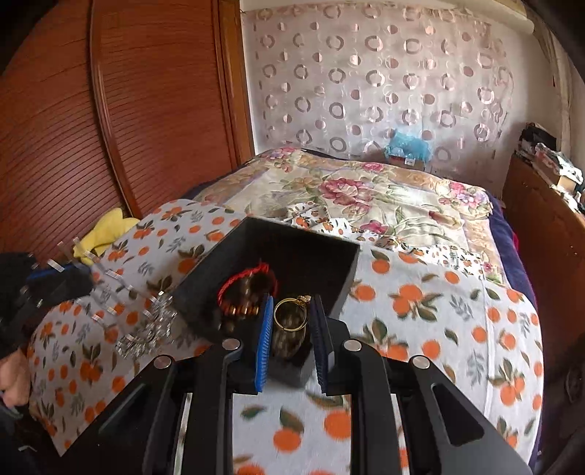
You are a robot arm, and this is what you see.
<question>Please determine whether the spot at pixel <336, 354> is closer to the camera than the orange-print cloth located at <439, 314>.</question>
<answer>Yes</answer>
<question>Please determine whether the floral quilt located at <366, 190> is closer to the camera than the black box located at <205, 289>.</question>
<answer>No</answer>
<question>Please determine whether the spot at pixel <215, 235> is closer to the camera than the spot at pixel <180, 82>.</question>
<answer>Yes</answer>
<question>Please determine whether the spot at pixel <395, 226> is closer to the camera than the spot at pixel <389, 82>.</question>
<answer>Yes</answer>
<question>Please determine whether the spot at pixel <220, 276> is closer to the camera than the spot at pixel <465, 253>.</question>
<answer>Yes</answer>
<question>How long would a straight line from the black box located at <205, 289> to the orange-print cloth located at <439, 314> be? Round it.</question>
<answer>Just about 24 centimeters.</answer>
